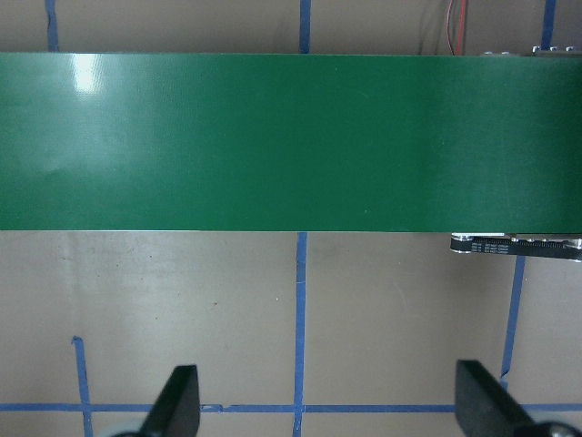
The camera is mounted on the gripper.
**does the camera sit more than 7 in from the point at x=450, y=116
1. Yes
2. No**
1

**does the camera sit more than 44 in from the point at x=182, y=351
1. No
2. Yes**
1

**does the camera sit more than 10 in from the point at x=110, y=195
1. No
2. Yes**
2

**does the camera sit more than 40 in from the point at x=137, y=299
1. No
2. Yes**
1

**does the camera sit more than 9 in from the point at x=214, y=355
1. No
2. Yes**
2

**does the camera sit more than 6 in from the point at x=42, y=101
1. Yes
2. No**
1

